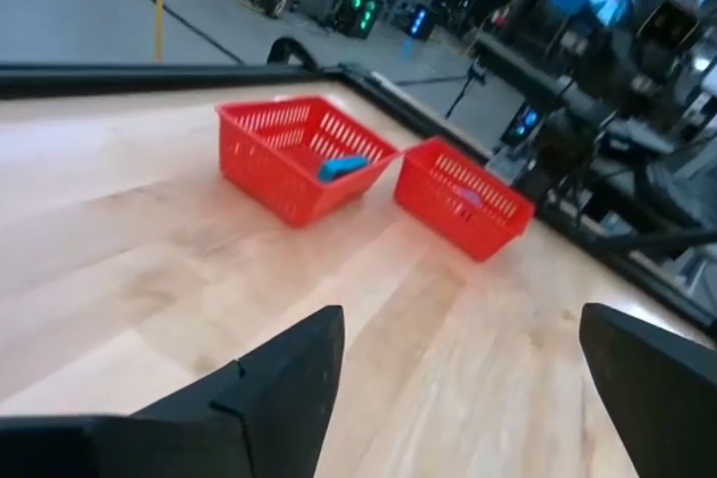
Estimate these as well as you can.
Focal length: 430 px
The along-axis distance from the fingertips to the blue block near [336, 166] works out to 29.5 centimeters.
The left-right offset of the blue block near [336, 166] with respect to the end effector is 8.9 centimeters left.
